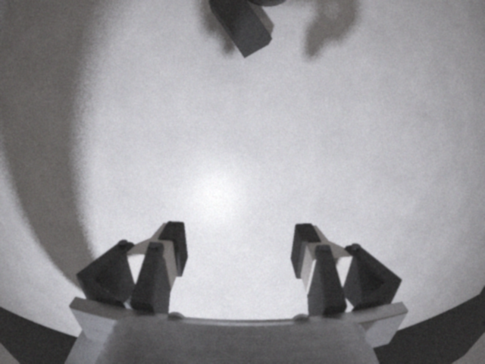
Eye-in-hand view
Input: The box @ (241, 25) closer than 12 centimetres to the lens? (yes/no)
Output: No.
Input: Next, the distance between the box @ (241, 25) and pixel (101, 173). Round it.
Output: They're about 0.26 metres apart.
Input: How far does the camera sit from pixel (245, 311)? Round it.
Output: It's roughly 0.39 metres from the lens.
